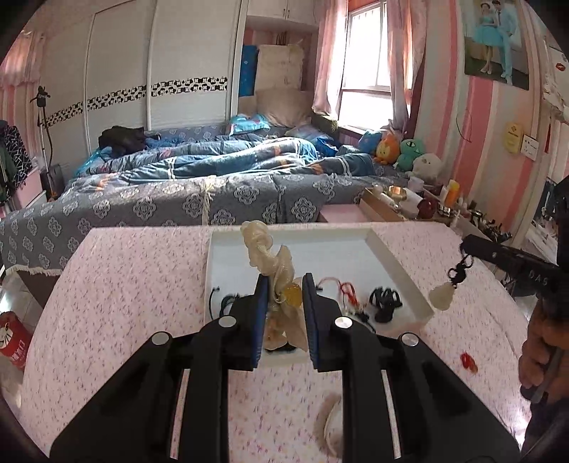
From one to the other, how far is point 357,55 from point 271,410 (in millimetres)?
2570

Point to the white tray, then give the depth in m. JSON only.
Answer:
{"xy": [395, 263], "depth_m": 0.373}

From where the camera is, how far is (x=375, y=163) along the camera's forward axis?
4.232ft

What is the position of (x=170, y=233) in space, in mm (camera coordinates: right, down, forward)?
(-240, 12, 421)

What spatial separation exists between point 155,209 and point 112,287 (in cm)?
40.2

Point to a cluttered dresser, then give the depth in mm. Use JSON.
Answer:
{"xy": [426, 206], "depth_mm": 619}

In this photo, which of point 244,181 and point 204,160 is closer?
point 244,181

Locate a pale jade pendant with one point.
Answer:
(441, 296)

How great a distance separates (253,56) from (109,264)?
280.1 cm

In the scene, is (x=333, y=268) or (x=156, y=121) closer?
(x=333, y=268)

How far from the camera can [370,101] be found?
1.669m

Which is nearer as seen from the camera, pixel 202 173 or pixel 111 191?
pixel 111 191

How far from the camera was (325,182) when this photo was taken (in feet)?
2.622

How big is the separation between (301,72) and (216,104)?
1106mm

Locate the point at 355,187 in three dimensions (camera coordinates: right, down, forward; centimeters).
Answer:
(27.9, -15.5, 81.3)

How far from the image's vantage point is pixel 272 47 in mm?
2004

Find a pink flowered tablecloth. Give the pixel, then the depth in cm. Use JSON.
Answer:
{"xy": [142, 303], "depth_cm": 26.9}

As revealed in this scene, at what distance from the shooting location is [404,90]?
3.499 ft

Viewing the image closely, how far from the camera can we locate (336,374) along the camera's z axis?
223 mm

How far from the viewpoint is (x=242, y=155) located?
1.252 metres

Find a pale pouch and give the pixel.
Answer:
(332, 424)

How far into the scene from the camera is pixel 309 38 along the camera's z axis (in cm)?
203.0

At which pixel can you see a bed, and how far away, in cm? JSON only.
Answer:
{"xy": [177, 192], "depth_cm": 65.5}
